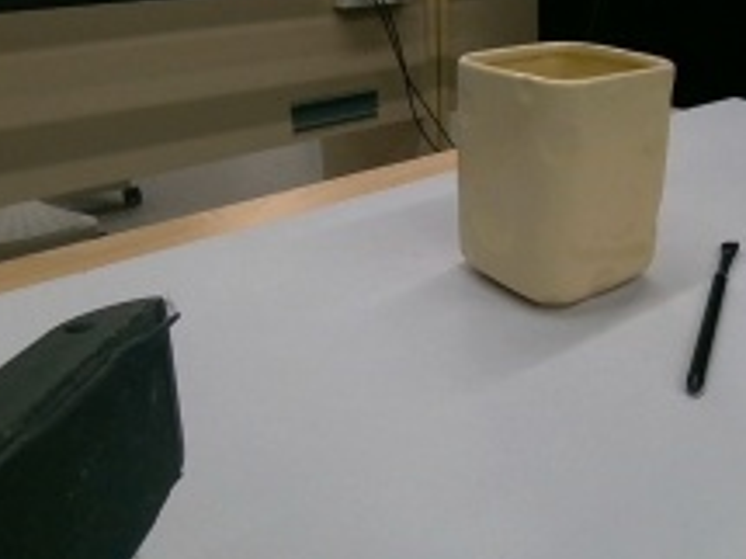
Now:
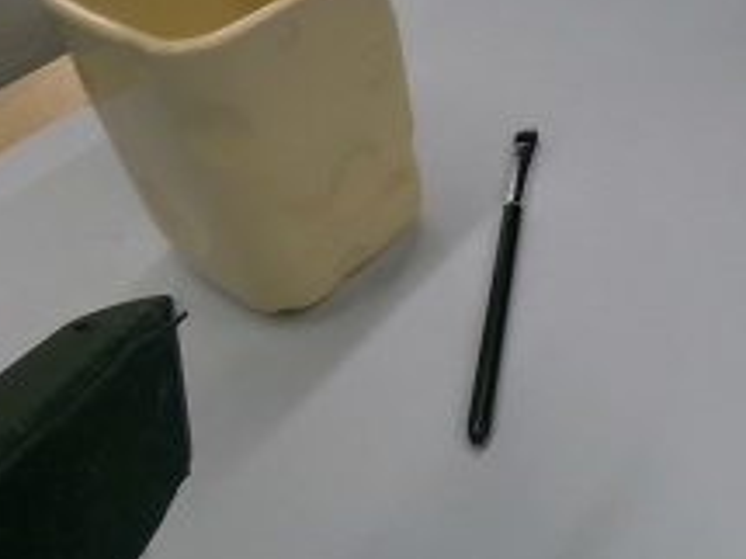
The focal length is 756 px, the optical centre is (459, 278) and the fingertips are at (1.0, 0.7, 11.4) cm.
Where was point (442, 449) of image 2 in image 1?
[664, 394]
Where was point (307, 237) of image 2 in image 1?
[581, 245]
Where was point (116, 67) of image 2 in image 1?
[498, 102]
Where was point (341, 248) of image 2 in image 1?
[600, 264]
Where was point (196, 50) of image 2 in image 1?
[567, 85]
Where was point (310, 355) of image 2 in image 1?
[559, 334]
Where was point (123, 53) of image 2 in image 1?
[515, 88]
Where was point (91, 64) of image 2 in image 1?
[471, 106]
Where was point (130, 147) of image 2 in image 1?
[469, 169]
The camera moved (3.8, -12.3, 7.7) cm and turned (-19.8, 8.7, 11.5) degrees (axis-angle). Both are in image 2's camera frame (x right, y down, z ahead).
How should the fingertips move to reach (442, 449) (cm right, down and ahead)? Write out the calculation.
In image 1: (664, 394)
Lens distortion: small
Without the rotation = (664, 394) rotated by (19.8, -8.7, -11.5) degrees = (539, 100)
Parallax in y = 100 - 449 = -349 px
Pixels from centre = 100 - 278 = -178 px
Depth = (focal length * move down - pixels from centre * move ahead) / parallax = (756 * (-12.3) - (-178) * 7.7) / (-349) = (-9298.8 - (-1370.6)) / (-349) = -7928.2 / (-349) = 22.7 cm
Right of the camera = (x - centre x) * depth / focal length = (442 - 459) * 22.7 / 756 = -0.5 cm
Down from the camera = (y - centre y) * depth / focal length = (449 - 278) * 22.7 / 756 = 5.1 cm
Offset = (right, down, depth) - fingertips = (-0.5, 5.1, 22.7) - (1.0, 0.7, 11.4) = (-1.5, 4.4, 11.3) cm
Between the fingers? no
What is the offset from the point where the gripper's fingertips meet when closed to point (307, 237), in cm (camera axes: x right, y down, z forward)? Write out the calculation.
In image 1: (581, 245)
Lens distortion: small
Without the rotation = (581, 245) rotated by (19.8, -8.7, -11.5) degrees = (433, -43)
Parallax in y = -43 - 237 = -280 px
Pixels from centre = -43 - 278 = -321 px
Depth = (focal length * move down - pixels from centre * move ahead) / parallax = (756 * (-12.3) - (-321) * 7.7) / (-280) = (-9298.8 - (-2471.7)) / (-280) = -6827.1 / (-280) = 24.4 cm
Right of the camera = (x - centre x) * depth / focal length = (307 - 459) * 24.4 / 756 = -4.9 cm
Down from the camera = (y - centre y) * depth / focal length = (237 - 278) * 24.4 / 756 = -1.3 cm
Offset = (right, down, depth) - fingertips = (-4.9, -1.3, 24.4) - (1.0, 0.7, 11.4) = (-5.9, -2.0, 13.0) cm
Between the fingers? no
